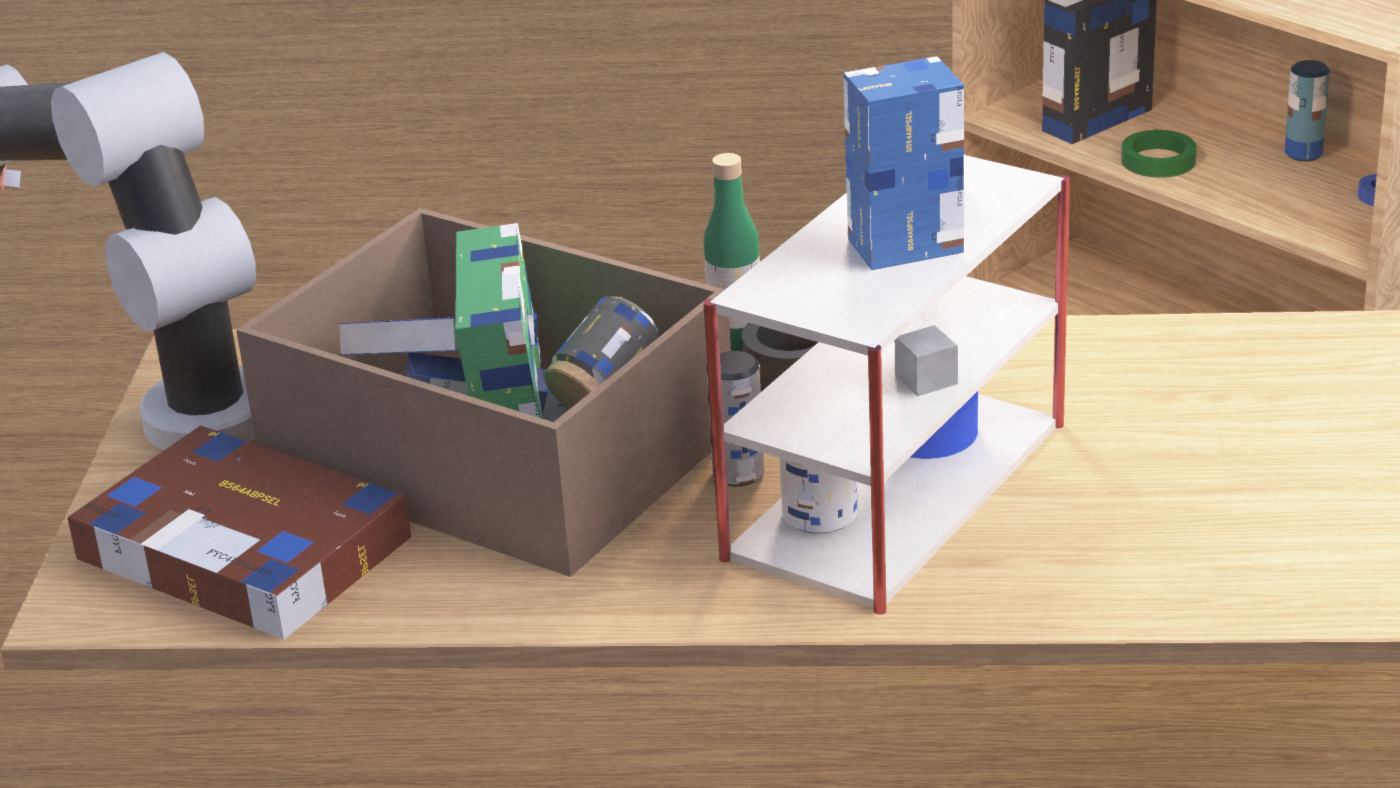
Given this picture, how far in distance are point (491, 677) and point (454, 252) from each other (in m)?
1.056

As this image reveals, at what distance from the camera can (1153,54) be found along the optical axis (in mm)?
3639

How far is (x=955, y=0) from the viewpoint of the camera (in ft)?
11.827

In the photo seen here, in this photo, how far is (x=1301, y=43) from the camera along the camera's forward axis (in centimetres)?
354.3

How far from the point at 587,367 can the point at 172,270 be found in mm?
439

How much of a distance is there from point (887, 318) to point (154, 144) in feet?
2.640

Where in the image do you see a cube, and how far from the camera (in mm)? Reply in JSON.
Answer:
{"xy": [926, 360], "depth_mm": 2397}

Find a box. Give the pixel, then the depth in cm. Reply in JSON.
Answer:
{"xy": [904, 162], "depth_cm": 229.6}

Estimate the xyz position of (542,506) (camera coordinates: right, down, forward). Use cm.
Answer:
(-15.1, 10.8, 242.2)

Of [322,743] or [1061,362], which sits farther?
[322,743]

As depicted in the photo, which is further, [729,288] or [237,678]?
[237,678]

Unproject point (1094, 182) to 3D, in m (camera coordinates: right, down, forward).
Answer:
(0.618, -0.331, 3.949)

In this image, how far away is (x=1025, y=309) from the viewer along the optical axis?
2.545 m

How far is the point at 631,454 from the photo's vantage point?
2.489 m

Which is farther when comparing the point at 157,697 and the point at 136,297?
the point at 157,697

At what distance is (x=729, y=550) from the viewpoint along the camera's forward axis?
96.48 inches

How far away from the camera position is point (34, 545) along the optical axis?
4002 millimetres

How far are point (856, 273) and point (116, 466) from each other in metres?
0.849

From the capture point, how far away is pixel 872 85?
228.1 cm
